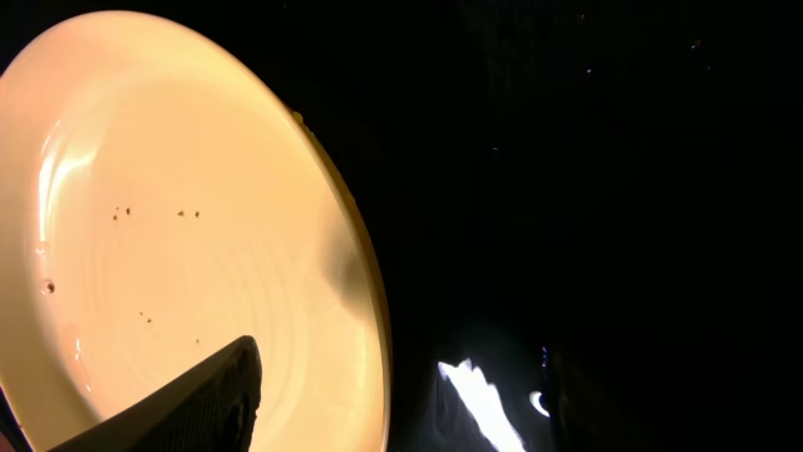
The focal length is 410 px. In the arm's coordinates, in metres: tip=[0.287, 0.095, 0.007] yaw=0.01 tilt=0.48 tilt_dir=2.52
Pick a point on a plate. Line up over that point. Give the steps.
Plate: pixel (185, 244)
Where the gripper would land: (417, 349)
Gap right in the picture ≈ -0.078 m
Gap up in the picture ≈ 0.023 m
Picture right, in the arm's axes = (cos(yaw), sin(yaw)) = (cos(0.01), sin(0.01)) = (1.000, 0.010)
Picture up, in the arm's axes = (-sin(yaw), cos(yaw)) = (-0.010, 1.000)
Move = gap right × picture right + gap up × picture up = -0.078 × (1.000, 0.010) + 0.023 × (-0.010, 1.000) = (-0.078, 0.022) m
New position = tip + move = (0.287, 0.095) + (-0.078, 0.022) = (0.209, 0.117) m
Length of the move = √((-0.078)² + 0.022²) = 0.081 m
Lined up to begin with (within 0.02 m)? 0.081 ≥ 0.02, so no
